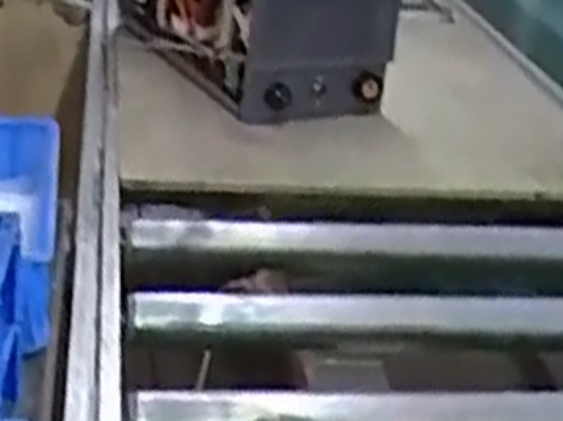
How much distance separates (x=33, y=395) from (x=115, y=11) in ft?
3.25

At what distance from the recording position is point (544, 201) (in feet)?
4.07

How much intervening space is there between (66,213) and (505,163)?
1.665 ft

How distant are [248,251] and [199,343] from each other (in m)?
0.14

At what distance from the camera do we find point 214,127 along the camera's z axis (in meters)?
1.28

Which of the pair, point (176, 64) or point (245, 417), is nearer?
point (245, 417)

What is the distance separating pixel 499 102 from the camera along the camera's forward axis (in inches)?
64.02

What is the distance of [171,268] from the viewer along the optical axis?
109.6 cm

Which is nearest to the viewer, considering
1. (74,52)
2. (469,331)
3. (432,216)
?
(469,331)

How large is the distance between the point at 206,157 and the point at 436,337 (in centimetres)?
37.2

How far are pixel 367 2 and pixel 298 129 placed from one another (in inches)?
7.06

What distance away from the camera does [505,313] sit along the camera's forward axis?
103.6cm

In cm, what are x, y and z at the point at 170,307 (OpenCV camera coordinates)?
(-9.8, 8.6, 97.1)

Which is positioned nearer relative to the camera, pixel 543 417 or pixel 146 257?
pixel 543 417

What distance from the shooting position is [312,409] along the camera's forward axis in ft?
2.76

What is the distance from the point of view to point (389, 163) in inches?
48.67

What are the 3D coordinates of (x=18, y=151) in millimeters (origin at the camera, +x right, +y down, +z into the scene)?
(-240, -54, 989)

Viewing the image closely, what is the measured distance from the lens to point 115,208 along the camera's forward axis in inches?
45.54

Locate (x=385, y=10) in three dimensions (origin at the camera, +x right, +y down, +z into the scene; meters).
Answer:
(0.130, -0.251, 1.362)

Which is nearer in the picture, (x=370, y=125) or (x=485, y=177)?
(x=485, y=177)

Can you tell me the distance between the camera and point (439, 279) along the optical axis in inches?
45.58

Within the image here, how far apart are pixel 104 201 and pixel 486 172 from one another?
0.42 metres

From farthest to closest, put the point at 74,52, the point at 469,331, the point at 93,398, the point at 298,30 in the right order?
the point at 74,52
the point at 298,30
the point at 469,331
the point at 93,398
